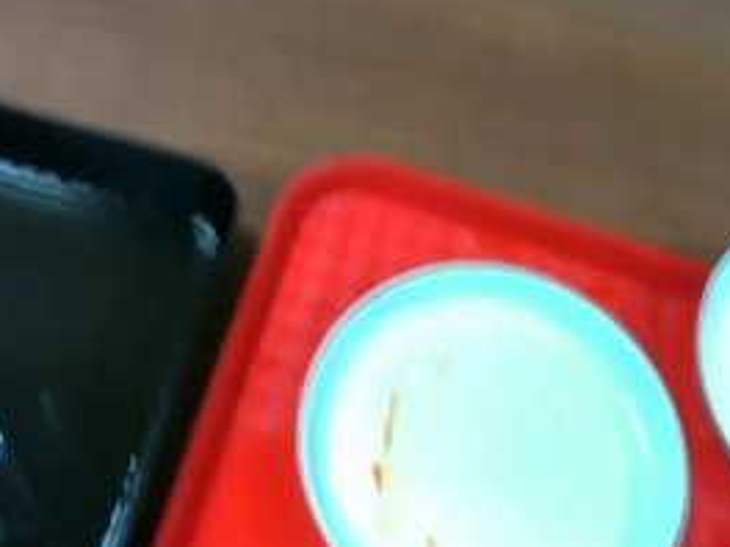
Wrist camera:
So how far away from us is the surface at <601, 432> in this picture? 43.4cm
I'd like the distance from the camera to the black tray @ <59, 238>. 44.2cm
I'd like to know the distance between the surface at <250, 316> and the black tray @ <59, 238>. 9.6cm
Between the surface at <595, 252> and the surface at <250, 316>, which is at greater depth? The surface at <595, 252>
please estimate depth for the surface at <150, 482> 38.9cm
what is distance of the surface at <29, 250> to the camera 43.6cm
